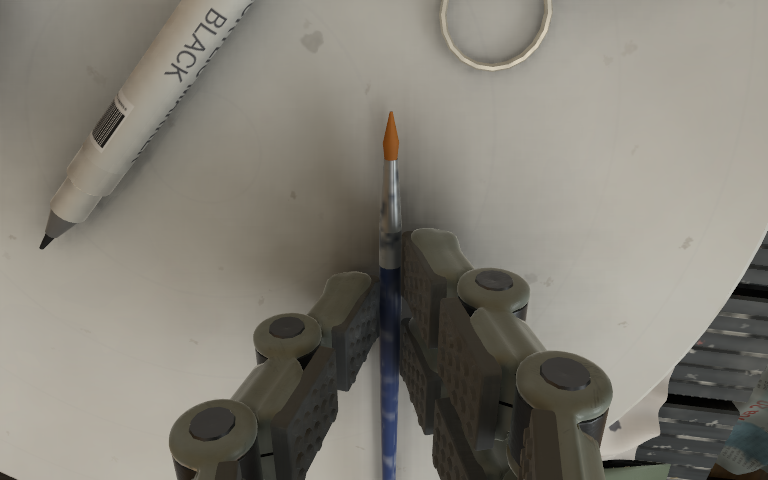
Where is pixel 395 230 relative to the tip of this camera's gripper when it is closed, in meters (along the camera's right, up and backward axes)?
(0.001, 0.022, 0.008)

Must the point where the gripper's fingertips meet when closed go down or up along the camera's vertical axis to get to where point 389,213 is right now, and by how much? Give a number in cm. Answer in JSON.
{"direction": "up", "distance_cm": 2.7}

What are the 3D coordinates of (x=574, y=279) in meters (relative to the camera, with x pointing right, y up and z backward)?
(0.052, -0.011, -0.152)

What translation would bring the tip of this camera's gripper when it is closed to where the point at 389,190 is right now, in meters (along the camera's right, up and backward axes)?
(0.000, 0.032, 0.012)

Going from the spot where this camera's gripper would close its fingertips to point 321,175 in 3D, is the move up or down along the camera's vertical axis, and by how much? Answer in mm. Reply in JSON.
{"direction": "up", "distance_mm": 36}

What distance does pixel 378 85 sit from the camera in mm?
132

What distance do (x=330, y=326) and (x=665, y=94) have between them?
94 millimetres

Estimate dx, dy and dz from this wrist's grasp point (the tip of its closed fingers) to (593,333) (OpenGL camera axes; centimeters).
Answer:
(5.8, -0.7, -1.6)

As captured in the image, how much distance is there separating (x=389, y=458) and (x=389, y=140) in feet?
0.326

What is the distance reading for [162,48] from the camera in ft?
0.391

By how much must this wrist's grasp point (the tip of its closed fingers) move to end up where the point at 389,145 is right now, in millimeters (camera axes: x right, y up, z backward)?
(0, 42, 17)

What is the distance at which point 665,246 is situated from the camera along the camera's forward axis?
5.80 inches

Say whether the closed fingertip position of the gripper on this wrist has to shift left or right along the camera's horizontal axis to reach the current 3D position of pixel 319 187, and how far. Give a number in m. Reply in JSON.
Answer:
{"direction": "left", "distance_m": 0.018}

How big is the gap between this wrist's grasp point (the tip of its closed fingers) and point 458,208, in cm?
3.3

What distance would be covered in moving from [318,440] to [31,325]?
0.347 feet

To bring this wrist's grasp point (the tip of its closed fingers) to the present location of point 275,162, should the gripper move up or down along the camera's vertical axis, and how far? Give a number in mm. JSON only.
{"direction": "up", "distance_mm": 40}

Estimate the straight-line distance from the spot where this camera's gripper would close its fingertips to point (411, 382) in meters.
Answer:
0.017

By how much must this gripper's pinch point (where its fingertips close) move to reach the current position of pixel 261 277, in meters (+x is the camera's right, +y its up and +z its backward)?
(-0.036, 0.010, -0.011)

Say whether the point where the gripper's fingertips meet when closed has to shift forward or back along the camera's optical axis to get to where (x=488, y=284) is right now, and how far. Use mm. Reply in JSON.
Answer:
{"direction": "back", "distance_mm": 31}

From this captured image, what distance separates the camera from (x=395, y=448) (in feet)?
0.559
